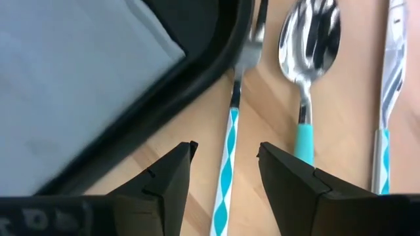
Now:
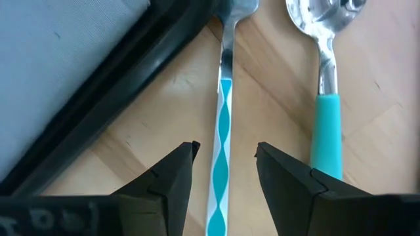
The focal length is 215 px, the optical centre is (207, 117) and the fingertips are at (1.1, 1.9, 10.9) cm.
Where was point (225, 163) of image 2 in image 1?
[230, 168]
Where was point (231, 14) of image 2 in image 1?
[241, 65]
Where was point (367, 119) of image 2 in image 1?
[334, 141]
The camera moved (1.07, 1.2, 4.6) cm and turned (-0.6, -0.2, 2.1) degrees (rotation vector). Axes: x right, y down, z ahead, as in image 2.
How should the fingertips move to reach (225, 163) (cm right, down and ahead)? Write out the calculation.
In image 1: (230, 168)
Lens distortion: small
Corrected for the turn = (230, 168) rotated by (0.6, 0.2, -2.1) degrees = (233, 165)
Disparity in x = 233 - 225 = 8 px, too small to triangulate
Estimated depth: about 12.3 cm
Right of the camera = (x - centre x) * depth / focal length = (225 - 207) * 12.3 / 215 = 1.0 cm
Down from the camera = (y - centre y) * depth / focal length = (163 - 117) * 12.3 / 215 = 2.6 cm
From the fingertips = (right, down, depth) - fingertips = (1.0, 2.6, 12.3) - (1.1, 1.9, 10.9) = (-0.1, 0.7, 1.4) cm
Between the fingers? maybe
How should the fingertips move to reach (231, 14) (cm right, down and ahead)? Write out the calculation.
In image 1: (241, 65)
Lens distortion: small
Corrected for the turn = (241, 65) rotated by (0.6, 0.2, -2.1) degrees = (240, 61)
Disparity in y = 61 - 14 = 47 px
Pixels from centre = 61 - 117 = -56 px
Depth = (focal length * move down - pixels from centre * move ahead) / disparity = (215 * 1.2 - (-56) * 4.6) / 47 = (258 - (-257.6)) / 47 = 515.6 / 47 = 11.0 cm
Right of the camera = (x - centre x) * depth / focal length = (231 - 207) * 11.0 / 215 = 1.2 cm
Down from the camera = (y - centre y) * depth / focal length = (14 - 117) * 11.0 / 215 = -5.3 cm
From the fingertips = (right, down, depth) - fingertips = (1.2, -5.3, 11.0) - (1.1, 1.9, 10.9) = (0.1, -7.2, 0.1) cm
Between the fingers? no
